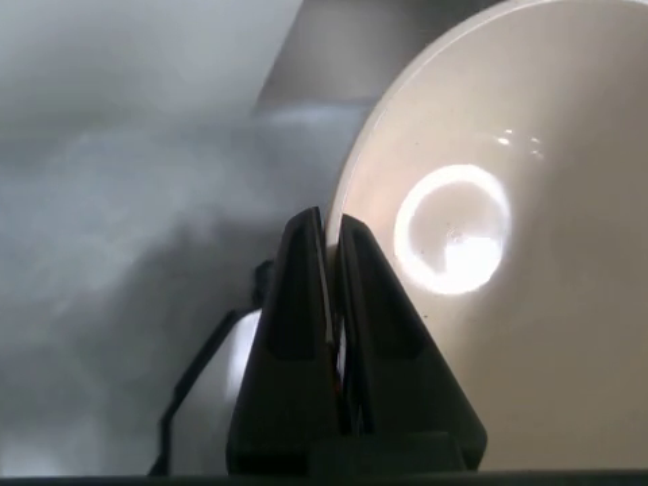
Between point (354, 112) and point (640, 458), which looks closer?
point (640, 458)

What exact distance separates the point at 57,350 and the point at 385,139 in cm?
70.6

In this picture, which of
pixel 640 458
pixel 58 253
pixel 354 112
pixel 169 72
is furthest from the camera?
pixel 354 112

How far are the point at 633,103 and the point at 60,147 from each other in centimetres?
74.5

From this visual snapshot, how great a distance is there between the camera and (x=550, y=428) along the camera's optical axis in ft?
0.49

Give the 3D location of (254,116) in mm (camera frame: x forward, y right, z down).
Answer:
(782, -127, -227)

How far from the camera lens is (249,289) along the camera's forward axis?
2.496 feet

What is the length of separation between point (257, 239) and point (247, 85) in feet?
0.97

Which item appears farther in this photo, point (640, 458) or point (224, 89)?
point (224, 89)

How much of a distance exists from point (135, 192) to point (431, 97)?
66.8 cm

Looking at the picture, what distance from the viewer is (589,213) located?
165 millimetres

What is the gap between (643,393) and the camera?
0.15m

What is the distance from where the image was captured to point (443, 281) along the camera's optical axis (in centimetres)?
17.4

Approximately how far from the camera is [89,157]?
681 mm

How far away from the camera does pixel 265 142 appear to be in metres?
0.79

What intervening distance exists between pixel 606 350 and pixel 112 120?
58.8 centimetres

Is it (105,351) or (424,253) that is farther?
(105,351)

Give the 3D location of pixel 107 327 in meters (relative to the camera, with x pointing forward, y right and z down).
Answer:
(0.677, -0.350, 0.136)

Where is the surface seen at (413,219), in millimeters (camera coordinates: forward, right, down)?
(168, 33, -9)

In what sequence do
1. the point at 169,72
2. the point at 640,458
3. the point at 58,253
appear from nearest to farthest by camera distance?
the point at 640,458
the point at 169,72
the point at 58,253

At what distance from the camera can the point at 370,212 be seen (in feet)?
0.50

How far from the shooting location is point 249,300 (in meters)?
0.76

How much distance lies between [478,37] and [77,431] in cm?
77.4
